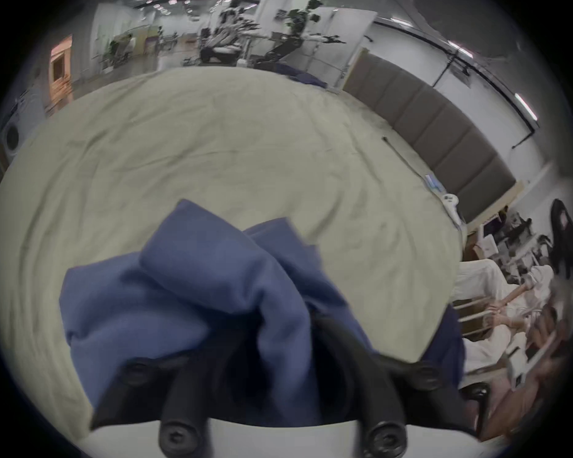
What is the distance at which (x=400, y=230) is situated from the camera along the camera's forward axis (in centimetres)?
24.3

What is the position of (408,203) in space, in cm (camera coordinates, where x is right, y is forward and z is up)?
(25.2, 30.3, 5.5)

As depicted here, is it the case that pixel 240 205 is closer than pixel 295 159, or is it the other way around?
pixel 240 205

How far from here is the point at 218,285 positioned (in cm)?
8.0

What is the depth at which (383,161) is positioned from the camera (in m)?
0.366

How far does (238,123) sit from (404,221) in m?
0.340

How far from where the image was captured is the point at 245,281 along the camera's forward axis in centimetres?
8.4

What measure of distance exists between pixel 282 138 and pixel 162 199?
212mm

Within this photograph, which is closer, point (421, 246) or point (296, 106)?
point (421, 246)

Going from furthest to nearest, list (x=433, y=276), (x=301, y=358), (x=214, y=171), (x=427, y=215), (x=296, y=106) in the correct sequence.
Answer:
(x=296, y=106) > (x=427, y=215) > (x=433, y=276) > (x=214, y=171) > (x=301, y=358)

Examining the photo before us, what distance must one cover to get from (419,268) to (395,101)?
95.0 centimetres

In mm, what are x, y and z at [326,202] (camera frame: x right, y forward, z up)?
(50, 217, 33)

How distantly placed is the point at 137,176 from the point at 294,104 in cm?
42.0

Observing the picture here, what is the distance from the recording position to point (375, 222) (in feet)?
0.758

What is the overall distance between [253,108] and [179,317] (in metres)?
0.393

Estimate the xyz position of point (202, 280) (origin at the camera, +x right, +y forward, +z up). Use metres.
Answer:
(-0.043, 0.080, -0.026)

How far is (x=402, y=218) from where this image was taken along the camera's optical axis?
26.5 centimetres

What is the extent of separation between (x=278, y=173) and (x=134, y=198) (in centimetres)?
17.6

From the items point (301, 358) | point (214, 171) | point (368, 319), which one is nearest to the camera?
point (301, 358)

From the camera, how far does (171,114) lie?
0.782 feet

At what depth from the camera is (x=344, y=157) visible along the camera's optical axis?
0.994ft

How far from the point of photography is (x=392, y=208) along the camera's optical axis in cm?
26.7
